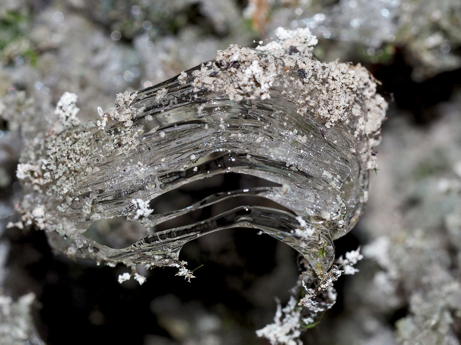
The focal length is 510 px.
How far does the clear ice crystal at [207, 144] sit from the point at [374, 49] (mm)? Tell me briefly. roughly 27 millimeters
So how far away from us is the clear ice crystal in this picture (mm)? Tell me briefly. 42 millimeters from the camera.
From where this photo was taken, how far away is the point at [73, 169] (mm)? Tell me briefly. 43 millimeters or so.
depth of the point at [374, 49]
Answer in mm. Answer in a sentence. I'd estimate 58 millimeters.
